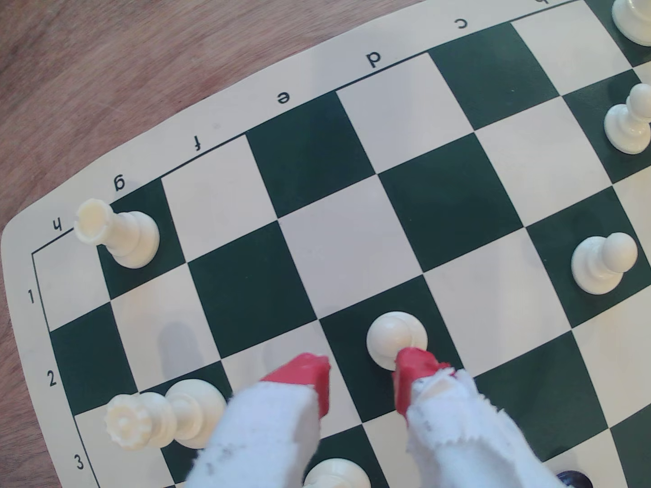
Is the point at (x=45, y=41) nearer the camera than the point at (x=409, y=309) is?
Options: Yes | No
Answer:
No
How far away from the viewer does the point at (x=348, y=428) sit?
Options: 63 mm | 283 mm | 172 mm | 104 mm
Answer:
172 mm
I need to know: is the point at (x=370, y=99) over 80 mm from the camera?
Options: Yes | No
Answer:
Yes
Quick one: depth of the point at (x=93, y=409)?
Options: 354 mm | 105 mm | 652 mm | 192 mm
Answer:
192 mm
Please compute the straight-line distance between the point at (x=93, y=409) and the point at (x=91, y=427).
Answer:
8 mm
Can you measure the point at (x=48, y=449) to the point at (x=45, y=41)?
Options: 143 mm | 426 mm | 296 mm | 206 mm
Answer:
206 mm
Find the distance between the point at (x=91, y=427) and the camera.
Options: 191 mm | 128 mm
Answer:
191 mm
